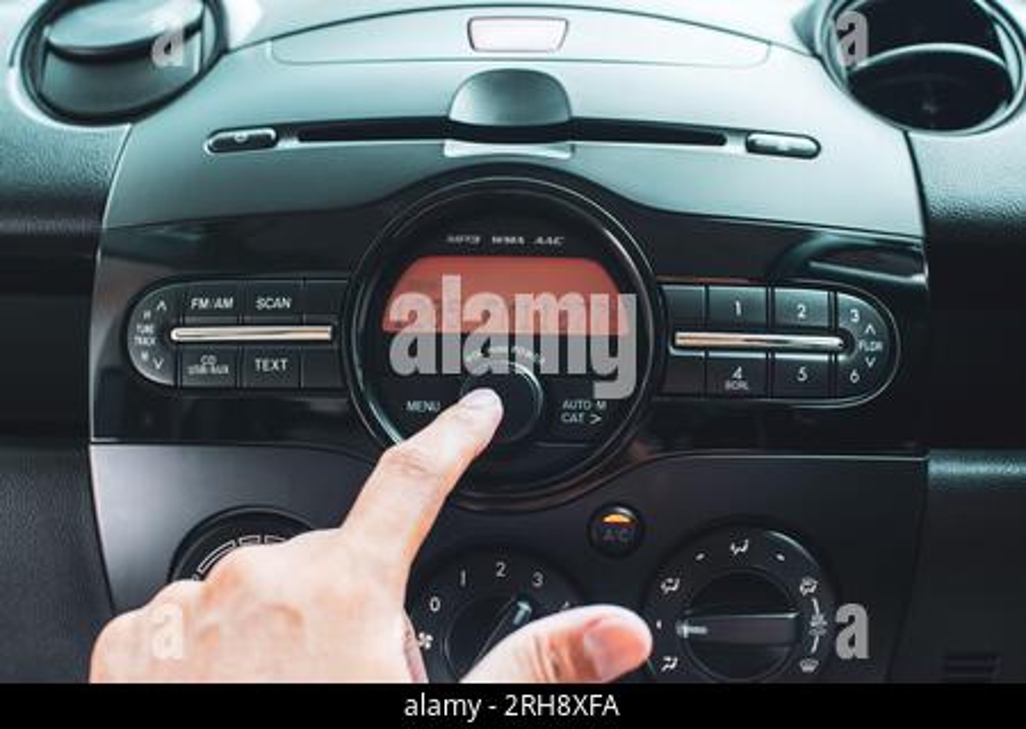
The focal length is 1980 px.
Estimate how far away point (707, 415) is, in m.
0.597
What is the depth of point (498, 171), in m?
0.598
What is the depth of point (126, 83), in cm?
66.1
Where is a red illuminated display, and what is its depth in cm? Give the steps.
Pixel: (507, 297)
Edges: (391, 297), (623, 301)
Apparent span = √((623 - 391)² + (301 - 297)²) = 232 px
Actual span ≈ 7.0 cm
Depth = focal length × actual span / apparent span = 1980 × 7.0 / 232 = 59.7 cm
